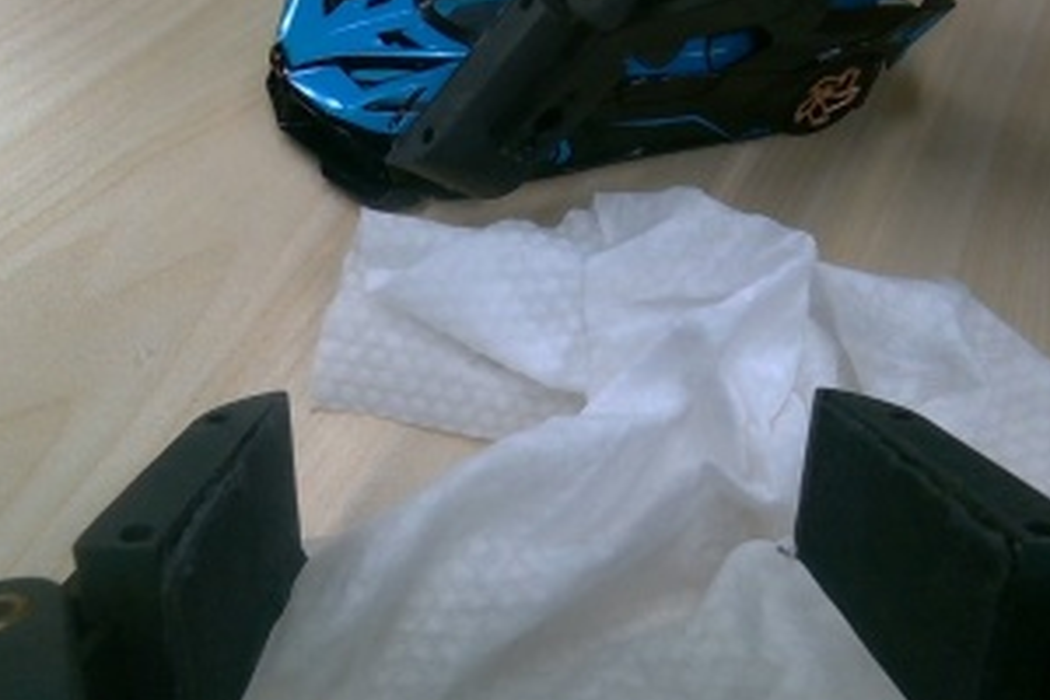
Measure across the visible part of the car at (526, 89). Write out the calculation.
True span ≈ 13.7 cm
Edges: (267, 89), (869, 89)
Span in pixels = 869 - 267 = 602 px
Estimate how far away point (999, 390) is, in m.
0.13
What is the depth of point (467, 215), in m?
0.16
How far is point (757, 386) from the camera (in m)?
0.12
